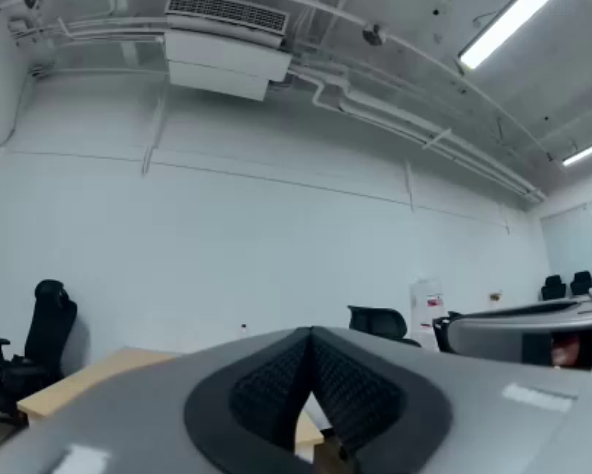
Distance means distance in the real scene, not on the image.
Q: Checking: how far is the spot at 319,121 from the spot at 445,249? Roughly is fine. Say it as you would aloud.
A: Two hundred sixteen centimetres
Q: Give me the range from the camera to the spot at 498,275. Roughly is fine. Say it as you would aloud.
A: Two hundred sixty-five centimetres
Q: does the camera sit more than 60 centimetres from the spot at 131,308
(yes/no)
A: Yes
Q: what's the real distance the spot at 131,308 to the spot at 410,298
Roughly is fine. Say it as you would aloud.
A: Two hundred forty centimetres
